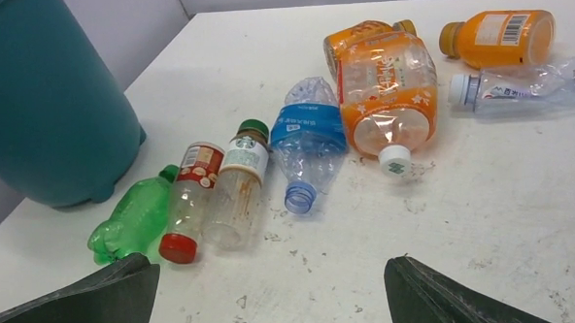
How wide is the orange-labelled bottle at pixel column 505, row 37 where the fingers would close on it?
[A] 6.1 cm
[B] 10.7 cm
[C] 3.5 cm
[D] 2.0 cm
[A]
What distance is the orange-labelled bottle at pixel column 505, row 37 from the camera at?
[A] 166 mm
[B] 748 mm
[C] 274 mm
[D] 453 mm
[D]
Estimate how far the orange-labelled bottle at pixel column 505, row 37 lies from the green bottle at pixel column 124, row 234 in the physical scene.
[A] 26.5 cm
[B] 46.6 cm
[B]
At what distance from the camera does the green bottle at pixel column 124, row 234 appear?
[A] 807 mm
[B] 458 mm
[B]
